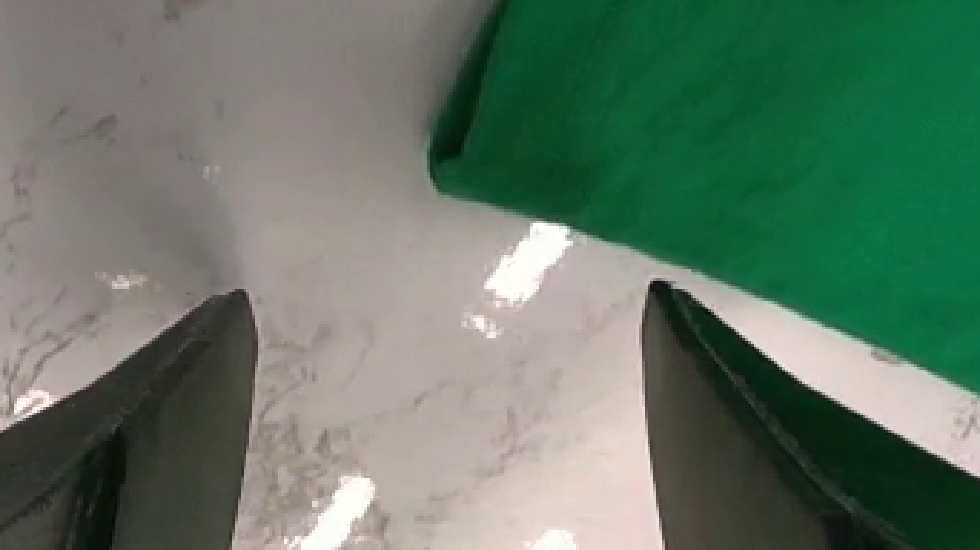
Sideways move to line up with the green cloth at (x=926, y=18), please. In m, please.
Roughly 0.072m right.
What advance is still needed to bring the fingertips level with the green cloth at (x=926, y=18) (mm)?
Around 43mm to go.
